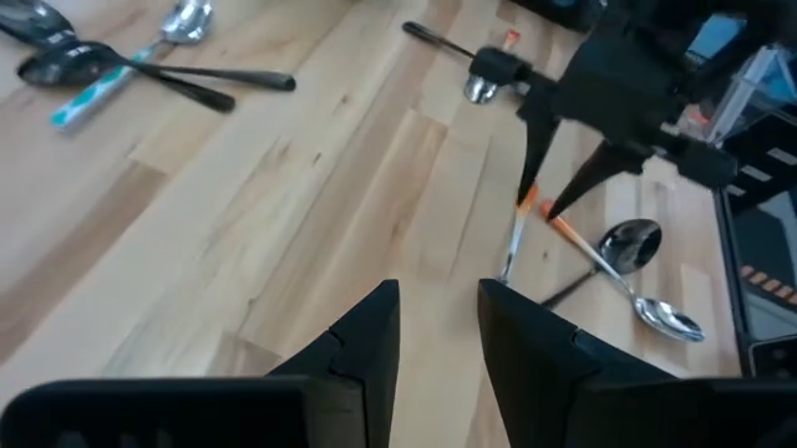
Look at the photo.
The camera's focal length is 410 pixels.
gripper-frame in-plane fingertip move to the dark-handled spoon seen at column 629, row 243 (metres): right: 0.192 and down: 0.080
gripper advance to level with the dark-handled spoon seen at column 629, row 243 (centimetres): 23.7
